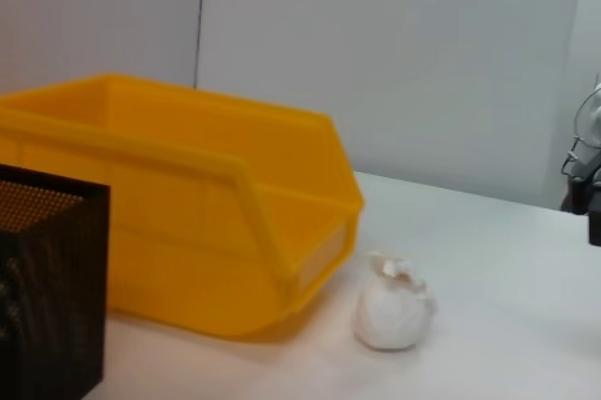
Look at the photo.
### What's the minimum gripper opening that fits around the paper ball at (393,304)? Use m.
Approximately 0.051 metres.

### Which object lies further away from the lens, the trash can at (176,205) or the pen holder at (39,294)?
The trash can.

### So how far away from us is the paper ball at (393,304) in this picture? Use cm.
Approximately 49.7 centimetres.

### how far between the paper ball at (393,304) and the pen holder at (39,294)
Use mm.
Approximately 216 millimetres.

